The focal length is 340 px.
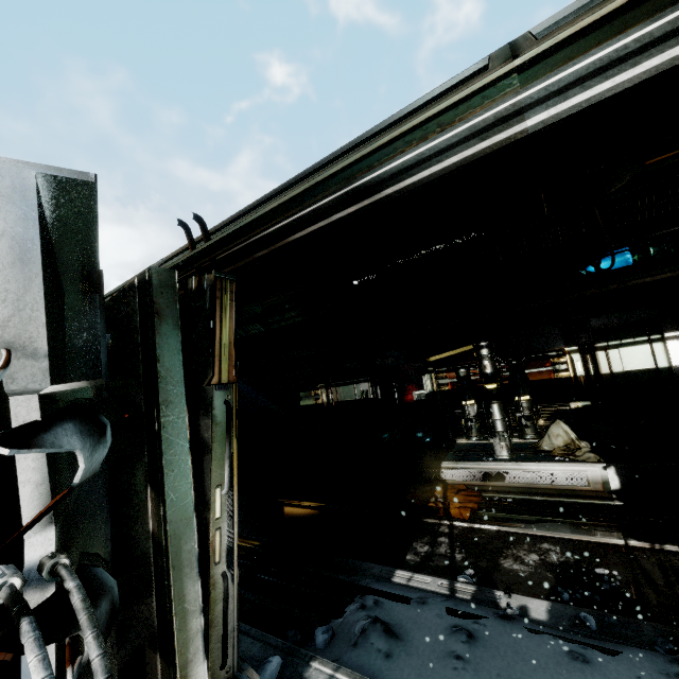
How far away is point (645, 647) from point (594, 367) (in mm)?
5994

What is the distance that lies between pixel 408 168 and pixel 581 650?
4106 mm

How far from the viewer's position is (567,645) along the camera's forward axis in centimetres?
276

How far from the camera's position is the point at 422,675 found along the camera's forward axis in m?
2.61

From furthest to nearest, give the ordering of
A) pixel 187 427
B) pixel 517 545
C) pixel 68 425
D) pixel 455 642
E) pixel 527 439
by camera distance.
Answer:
1. pixel 527 439
2. pixel 517 545
3. pixel 455 642
4. pixel 187 427
5. pixel 68 425

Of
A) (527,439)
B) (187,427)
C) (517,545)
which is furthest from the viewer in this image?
(527,439)

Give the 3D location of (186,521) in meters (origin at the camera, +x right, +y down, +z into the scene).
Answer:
(-0.79, 0.94, 1.75)

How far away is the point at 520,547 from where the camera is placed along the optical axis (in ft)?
14.3

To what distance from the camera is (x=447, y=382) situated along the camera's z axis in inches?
370

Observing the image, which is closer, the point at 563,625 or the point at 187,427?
the point at 187,427

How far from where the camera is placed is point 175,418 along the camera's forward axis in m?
1.81

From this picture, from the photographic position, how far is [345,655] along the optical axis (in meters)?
2.90

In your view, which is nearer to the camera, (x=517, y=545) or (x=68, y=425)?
(x=68, y=425)

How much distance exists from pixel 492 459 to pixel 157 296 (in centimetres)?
708

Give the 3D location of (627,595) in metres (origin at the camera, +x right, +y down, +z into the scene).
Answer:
(2.78, 2.47, 3.27)

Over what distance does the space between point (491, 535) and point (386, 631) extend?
246cm

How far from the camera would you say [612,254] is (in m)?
3.26

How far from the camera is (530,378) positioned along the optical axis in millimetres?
8102

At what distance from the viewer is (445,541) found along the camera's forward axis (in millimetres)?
4793

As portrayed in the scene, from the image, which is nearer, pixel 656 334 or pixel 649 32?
pixel 649 32

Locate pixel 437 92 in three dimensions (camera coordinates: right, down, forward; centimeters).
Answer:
(59, -147, 203)

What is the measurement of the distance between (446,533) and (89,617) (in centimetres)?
494

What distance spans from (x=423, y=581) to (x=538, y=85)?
4697 millimetres
